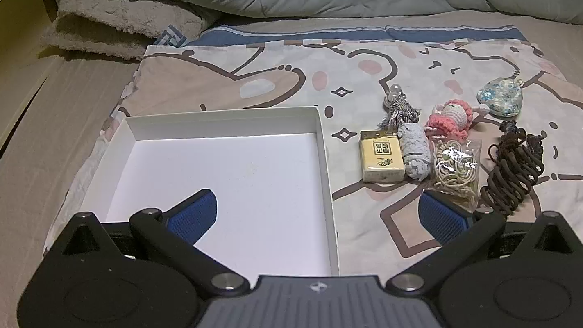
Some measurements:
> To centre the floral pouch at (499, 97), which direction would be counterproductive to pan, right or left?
Left.
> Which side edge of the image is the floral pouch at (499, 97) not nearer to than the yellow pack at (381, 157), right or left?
Left.
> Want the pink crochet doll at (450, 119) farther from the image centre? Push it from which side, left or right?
Left.
